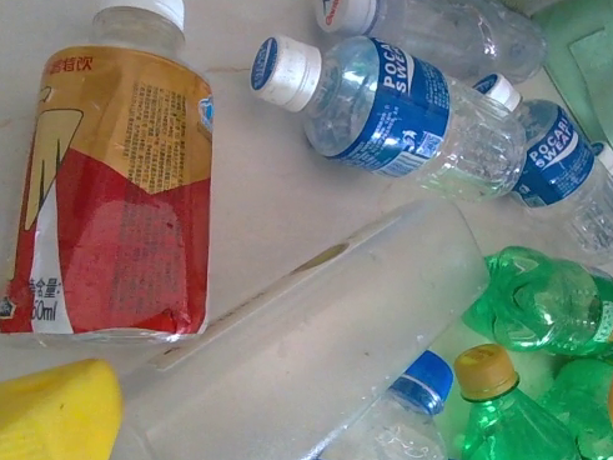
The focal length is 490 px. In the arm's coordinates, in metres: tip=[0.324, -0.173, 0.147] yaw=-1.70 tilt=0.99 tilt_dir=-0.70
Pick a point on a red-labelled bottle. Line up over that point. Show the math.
Red-labelled bottle: pixel (112, 189)
Where the gripper would land: (202, 378)
Error right in the picture ≈ -0.035 m
Error up in the picture ≈ 0.052 m
Picture right, in the arm's axes = (cos(yaw), sin(yaw)) = (cos(-1.70), sin(-1.70)) = (-0.129, -0.992)
Picture up, in the arm's axes = (-sin(yaw), cos(yaw)) = (0.992, -0.129)
Move = error right × picture right + error up × picture up = -0.035 × (-0.129, -0.992) + 0.052 × (0.992, -0.129) = (0.056, 0.028) m
Goal = tip + move = (0.324, -0.173) + (0.056, 0.028) = (0.380, -0.145) m
Distance to move = √(0.056² + 0.028²) = 0.063 m
Lined up to begin with (within 0.02 m)? 0.063 ≥ 0.02, so no
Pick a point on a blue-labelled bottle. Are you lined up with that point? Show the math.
Blue-labelled bottle: pixel (385, 120)
Where the gripper would land: (202, 378)
Error right in the picture ≈ 0.072 m
Error up in the picture ≈ 0.108 m
Picture right, in the arm's axes = (cos(yaw), sin(yaw)) = (cos(-1.70), sin(-1.70)) = (-0.129, -0.992)
Picture up, in the arm's axes = (-sin(yaw), cos(yaw)) = (0.992, -0.129)
Move = error right × picture right + error up × picture up = 0.072 × (-0.129, -0.992) + 0.108 × (0.992, -0.129) = (0.098, -0.085) m
Goal = tip + move = (0.324, -0.173) + (0.098, -0.085) = (0.422, -0.258) m
Distance to move = √(0.098² + (-0.085)²) = 0.130 m
Lined up (within 0.02 m)? 0.130 ≥ 0.02, so no
